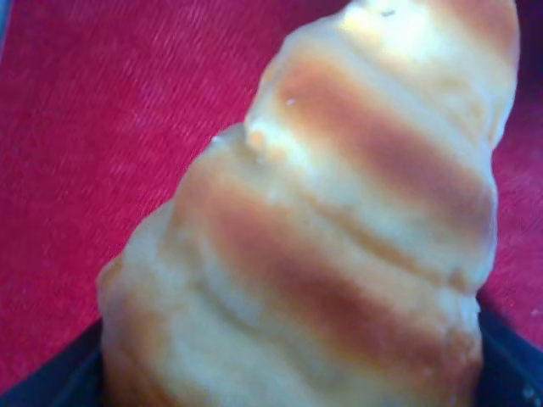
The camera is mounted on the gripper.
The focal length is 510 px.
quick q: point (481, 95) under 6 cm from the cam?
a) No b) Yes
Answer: a)
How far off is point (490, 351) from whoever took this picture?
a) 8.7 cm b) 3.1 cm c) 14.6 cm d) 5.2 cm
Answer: a)
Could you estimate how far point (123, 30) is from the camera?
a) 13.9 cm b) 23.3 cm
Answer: b)
